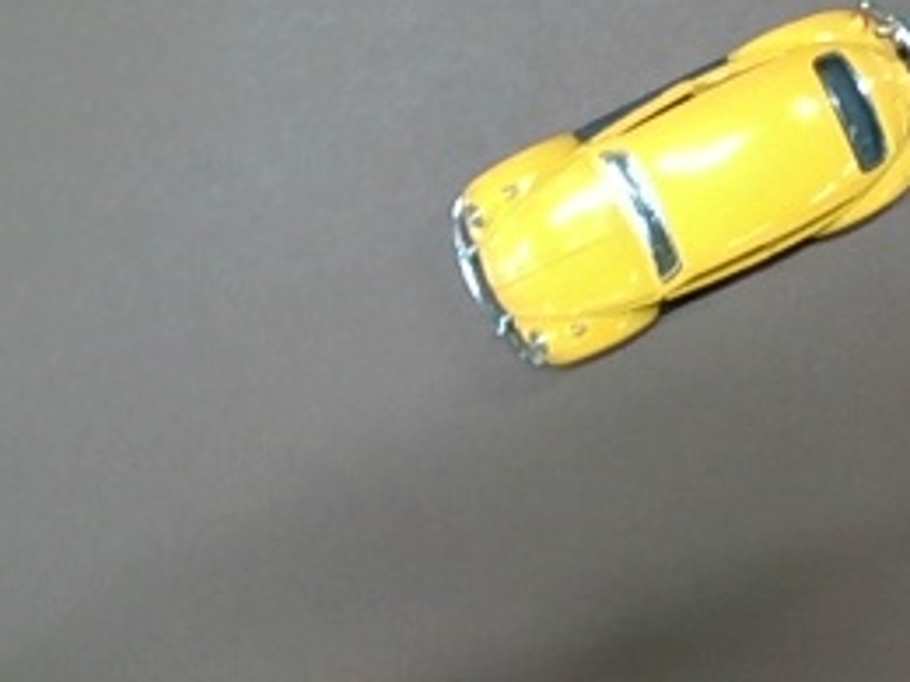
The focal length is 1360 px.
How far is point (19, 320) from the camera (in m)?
0.31
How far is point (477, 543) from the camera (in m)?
0.33
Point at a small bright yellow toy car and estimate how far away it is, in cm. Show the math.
Position in the image: (761, 155)
Opposite edges: (657, 92), (744, 268)
Span in pixels = √((744 − 657)² + (268 − 92)²) = 196 px
Physical span ≈ 4.2 cm
Depth = focal length × physical span ÷ span in pixels = 1360 × 4.2 ÷ 196 = 29.1 cm
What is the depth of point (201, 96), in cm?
30.9
